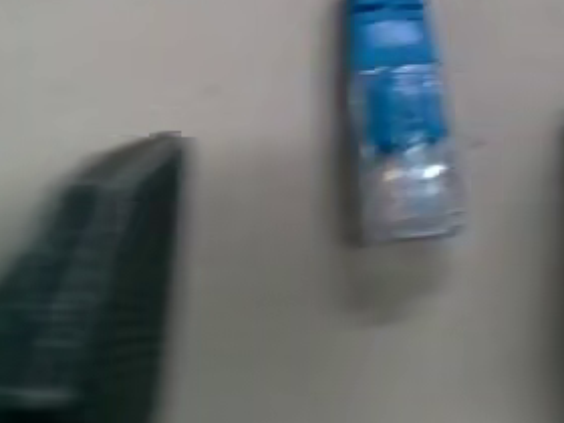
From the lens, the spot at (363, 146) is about 0.097m away.
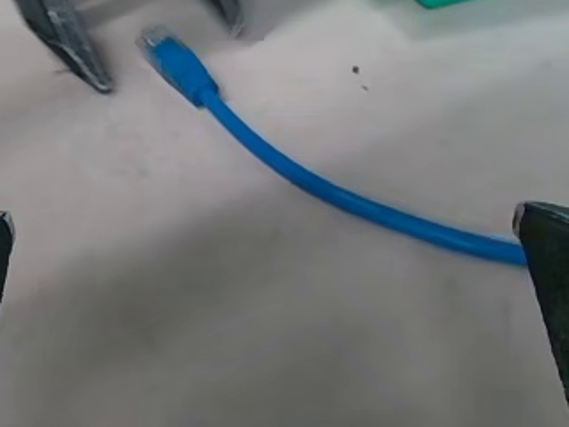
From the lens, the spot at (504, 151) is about 0.182m away.
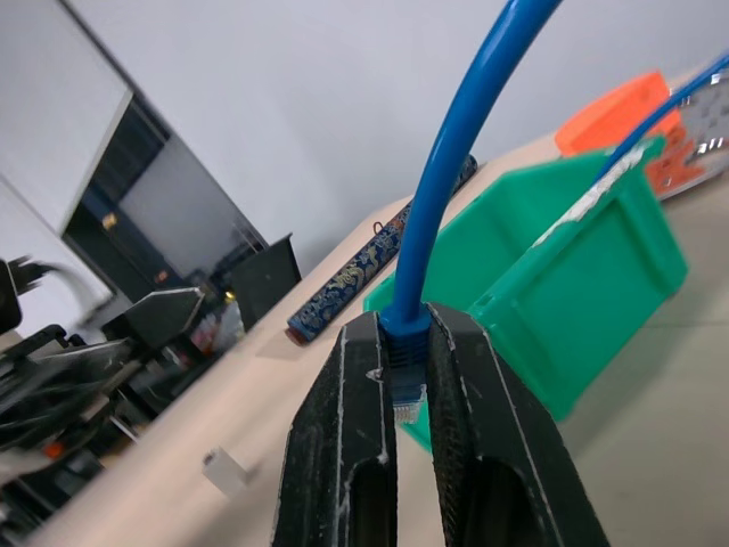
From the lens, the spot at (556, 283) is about 0.196m away.
